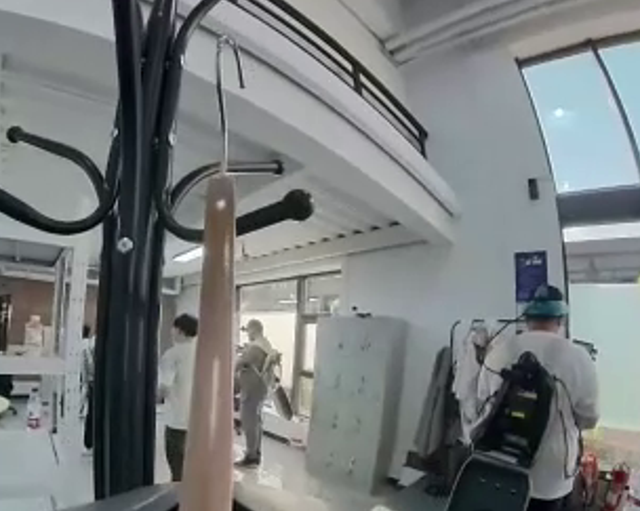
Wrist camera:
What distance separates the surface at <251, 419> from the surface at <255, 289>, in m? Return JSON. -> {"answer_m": 2.25}
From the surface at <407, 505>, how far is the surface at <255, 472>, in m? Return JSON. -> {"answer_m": 1.64}
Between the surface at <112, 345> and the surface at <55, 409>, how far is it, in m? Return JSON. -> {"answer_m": 1.40}
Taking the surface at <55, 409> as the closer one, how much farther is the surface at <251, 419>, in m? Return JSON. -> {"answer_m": 2.12}
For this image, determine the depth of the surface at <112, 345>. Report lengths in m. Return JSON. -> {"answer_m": 0.19}
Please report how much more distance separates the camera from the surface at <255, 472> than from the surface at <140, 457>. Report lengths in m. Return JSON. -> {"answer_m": 2.63}
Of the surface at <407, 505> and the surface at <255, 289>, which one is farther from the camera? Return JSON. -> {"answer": "surface at <255, 289>"}
